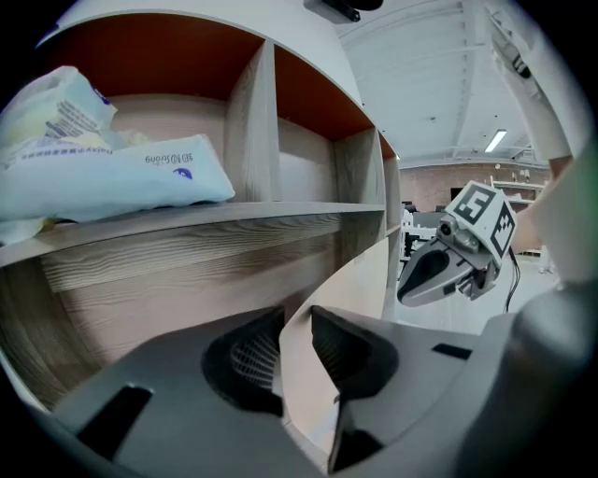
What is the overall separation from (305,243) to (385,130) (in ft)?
11.86

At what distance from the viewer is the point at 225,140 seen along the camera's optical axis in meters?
0.17

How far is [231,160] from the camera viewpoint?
162mm

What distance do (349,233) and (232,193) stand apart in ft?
1.18

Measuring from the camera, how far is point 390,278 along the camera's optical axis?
0.54 m

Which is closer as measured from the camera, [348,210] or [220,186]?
[220,186]

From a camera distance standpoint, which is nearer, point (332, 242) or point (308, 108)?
point (308, 108)

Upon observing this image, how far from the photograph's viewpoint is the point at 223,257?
0.20 m

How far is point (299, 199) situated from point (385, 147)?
368mm

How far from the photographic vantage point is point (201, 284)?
0.18 metres

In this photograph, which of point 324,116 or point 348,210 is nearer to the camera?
point 348,210

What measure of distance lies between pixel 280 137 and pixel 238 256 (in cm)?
24.4

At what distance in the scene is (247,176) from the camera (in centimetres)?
13.1

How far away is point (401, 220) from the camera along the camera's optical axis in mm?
474

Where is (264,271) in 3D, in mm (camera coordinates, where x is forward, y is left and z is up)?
(248, 62, -58)

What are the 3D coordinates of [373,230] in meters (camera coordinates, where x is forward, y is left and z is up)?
(0.335, -0.190, 0.024)

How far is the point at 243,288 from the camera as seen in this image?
0.22 metres

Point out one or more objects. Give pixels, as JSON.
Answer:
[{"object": "tissue pack", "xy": [104, 168]}]
